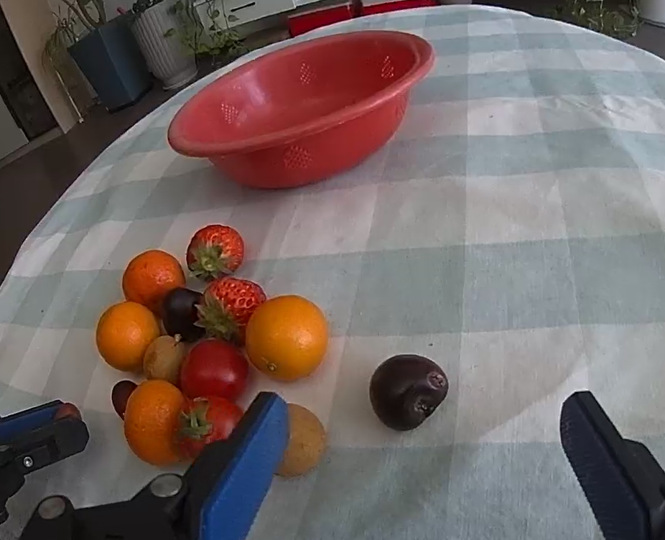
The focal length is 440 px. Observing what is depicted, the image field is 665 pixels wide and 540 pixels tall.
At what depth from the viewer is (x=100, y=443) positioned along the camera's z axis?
20.5cm

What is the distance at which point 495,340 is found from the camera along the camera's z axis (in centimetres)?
17.6

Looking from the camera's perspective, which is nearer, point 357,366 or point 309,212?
point 357,366

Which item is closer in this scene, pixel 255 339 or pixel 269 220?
pixel 255 339

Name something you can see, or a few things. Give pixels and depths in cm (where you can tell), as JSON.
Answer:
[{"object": "brownish fruit", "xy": [300, 441]}, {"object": "dark plum", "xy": [408, 391], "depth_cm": 15.4}]

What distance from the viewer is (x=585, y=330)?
0.164 metres

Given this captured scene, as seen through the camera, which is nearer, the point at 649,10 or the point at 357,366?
the point at 357,366

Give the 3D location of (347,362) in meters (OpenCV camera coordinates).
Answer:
(0.006, 0.041, 0.195)

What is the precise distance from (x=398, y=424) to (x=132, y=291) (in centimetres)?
16.6

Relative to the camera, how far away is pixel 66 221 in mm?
400

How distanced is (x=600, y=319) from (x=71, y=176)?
95.89 inches

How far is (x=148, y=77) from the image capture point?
2374 mm

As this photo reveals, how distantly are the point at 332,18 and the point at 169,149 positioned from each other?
1926 millimetres

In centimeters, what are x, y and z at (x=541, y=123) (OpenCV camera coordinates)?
(14.3, -10.5, 27.2)

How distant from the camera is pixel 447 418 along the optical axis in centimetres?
16.1

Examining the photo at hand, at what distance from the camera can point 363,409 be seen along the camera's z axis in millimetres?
176

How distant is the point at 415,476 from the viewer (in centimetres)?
14.8

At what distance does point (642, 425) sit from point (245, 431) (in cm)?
14.0
